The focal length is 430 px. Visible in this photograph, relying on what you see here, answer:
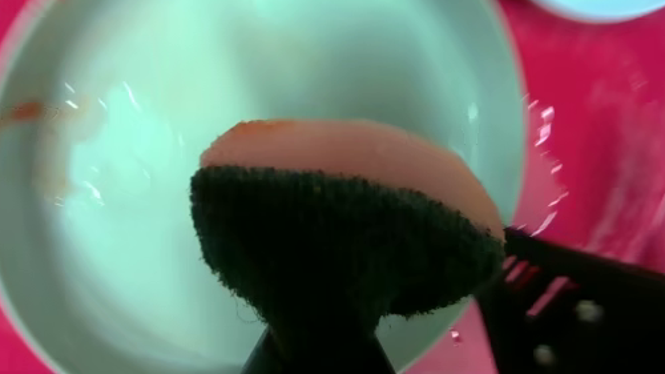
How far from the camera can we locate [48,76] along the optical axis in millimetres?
122

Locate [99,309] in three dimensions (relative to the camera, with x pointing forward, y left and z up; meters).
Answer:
(0.148, 0.081, -0.042)

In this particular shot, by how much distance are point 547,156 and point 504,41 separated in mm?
66

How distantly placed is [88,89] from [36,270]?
0.06 meters

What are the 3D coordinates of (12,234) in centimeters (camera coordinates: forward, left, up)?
(13.1, 9.9, -1.5)

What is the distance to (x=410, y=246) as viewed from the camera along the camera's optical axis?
7.3cm

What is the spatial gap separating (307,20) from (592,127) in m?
0.16

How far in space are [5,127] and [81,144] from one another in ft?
0.07

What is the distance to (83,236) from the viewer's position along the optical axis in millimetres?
139

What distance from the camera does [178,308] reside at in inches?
6.29

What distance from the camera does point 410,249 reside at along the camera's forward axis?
2.87 inches

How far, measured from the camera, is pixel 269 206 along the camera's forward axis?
0.227 ft

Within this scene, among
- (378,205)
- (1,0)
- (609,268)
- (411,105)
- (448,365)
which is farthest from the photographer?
(448,365)

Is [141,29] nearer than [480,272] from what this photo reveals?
No

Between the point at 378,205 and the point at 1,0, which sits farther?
the point at 1,0

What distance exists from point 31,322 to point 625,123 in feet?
0.92

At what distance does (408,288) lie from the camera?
0.08 m

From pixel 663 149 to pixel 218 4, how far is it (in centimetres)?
25.5

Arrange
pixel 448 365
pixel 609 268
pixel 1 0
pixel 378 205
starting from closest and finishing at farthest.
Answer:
pixel 378 205
pixel 1 0
pixel 609 268
pixel 448 365

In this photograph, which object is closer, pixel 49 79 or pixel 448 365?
pixel 49 79

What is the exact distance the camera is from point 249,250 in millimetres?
71

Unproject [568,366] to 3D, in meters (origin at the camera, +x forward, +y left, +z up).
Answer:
(0.141, -0.076, -0.058)

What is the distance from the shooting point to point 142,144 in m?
0.14
